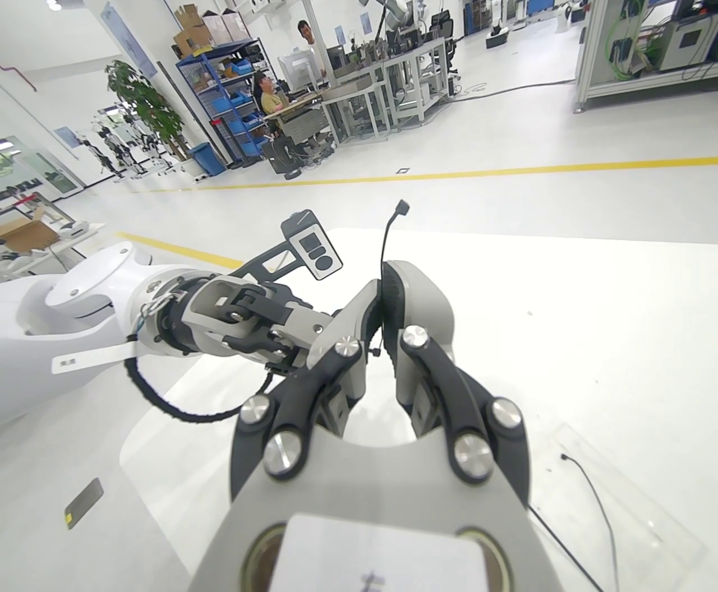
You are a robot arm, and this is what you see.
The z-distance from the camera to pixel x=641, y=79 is two hundred six centimetres.
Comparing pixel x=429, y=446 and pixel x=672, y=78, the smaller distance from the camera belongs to pixel x=429, y=446.
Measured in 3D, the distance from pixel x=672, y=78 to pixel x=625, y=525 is three hundred thirty-three centimetres.
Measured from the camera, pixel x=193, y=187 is four hundred fifty-nine centimetres away.
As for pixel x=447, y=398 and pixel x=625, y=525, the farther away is pixel x=625, y=525.
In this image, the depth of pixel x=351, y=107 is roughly three hundred seventy-nine centimetres.
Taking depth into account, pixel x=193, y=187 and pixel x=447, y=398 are five hundred ninety-four centimetres apart.
